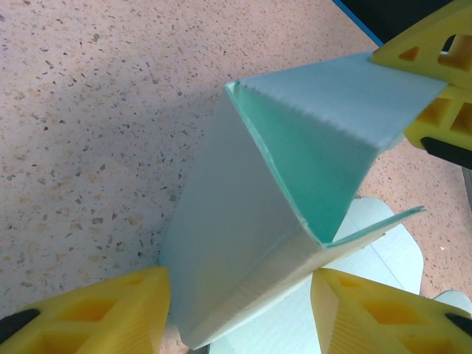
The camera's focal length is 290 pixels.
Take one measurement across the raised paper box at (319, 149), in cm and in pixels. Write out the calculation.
Real size ≈ 12.8 cm
Endpoints: (161, 249), (433, 79)
Size in pixels = sqrt((433 - 161)^2 + (249 - 79)^2) = 321 px
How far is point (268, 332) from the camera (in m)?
0.15
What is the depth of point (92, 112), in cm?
15.7
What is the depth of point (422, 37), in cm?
9.7
